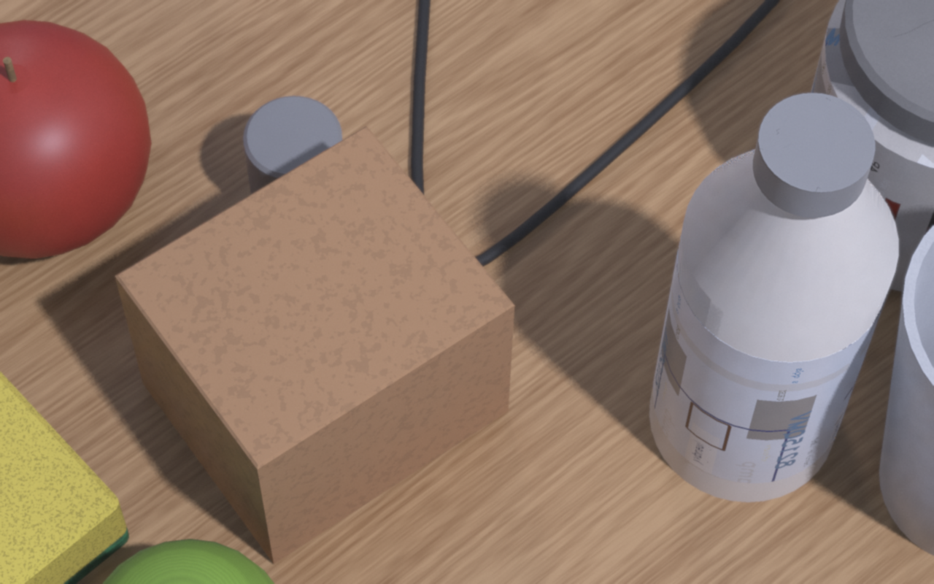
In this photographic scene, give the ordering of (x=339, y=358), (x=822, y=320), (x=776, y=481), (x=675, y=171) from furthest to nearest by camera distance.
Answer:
(x=675, y=171) → (x=776, y=481) → (x=339, y=358) → (x=822, y=320)

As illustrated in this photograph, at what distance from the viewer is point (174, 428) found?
2.405 ft

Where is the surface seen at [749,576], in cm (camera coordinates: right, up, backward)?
(8.7, -8.8, -71.1)

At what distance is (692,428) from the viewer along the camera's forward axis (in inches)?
27.32

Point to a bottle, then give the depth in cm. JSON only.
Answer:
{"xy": [773, 304], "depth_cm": 61.7}

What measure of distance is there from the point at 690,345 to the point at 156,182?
0.213 metres

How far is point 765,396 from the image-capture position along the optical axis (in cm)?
65.6

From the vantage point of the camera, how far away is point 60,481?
2.270ft

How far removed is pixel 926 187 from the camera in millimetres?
695

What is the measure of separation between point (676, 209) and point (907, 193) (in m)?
0.096

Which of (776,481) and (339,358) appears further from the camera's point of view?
(776,481)

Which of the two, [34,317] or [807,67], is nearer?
[34,317]

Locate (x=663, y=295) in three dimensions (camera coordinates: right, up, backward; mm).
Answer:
(65, -1, -757)

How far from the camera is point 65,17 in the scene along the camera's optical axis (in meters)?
0.807

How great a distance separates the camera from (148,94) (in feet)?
2.600

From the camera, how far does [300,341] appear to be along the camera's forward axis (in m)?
0.665

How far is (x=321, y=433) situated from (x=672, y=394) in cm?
11.0

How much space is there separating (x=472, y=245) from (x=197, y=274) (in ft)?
0.400
